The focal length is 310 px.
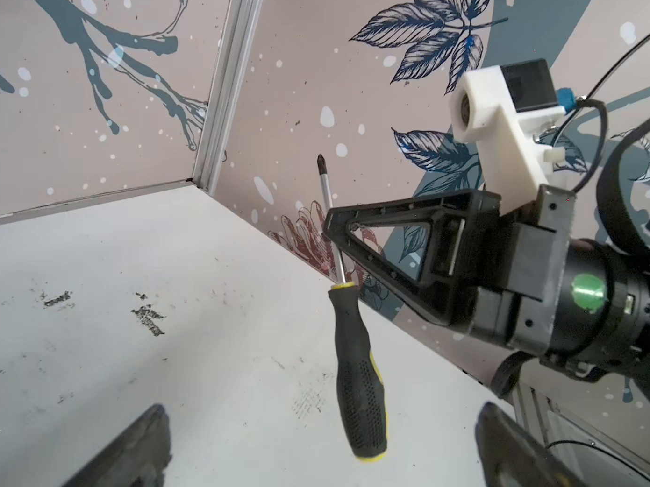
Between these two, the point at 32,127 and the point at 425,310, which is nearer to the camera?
the point at 425,310

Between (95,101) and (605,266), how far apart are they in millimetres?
597

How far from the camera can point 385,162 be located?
1.819ft

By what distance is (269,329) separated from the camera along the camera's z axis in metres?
0.43

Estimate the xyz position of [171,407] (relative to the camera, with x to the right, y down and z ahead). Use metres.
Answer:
(-0.147, 0.146, 0.301)

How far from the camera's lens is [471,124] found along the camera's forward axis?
179 mm

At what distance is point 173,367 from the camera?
33.3cm

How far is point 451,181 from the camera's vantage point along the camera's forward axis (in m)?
0.52

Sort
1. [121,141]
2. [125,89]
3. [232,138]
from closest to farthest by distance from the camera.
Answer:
1. [125,89]
2. [121,141]
3. [232,138]

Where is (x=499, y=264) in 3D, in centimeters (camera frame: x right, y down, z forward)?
(7.3, 0.8, 13.4)

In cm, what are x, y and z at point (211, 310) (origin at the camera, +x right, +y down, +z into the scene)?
(-15.0, 8.2, 41.4)

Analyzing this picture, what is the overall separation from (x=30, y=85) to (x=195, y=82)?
256 mm

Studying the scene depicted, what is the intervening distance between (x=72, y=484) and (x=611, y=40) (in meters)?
0.61

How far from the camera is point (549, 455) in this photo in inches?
2.90

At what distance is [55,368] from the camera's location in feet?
0.94

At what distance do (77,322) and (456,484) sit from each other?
44.7cm

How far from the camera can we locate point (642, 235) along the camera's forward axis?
154 millimetres

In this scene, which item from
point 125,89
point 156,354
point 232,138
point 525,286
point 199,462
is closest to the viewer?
point 525,286

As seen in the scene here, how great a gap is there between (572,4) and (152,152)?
0.68 metres

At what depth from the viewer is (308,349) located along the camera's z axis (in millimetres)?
431

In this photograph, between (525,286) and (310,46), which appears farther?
(310,46)

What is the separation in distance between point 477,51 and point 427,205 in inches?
16.14

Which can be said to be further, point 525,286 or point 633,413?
point 633,413
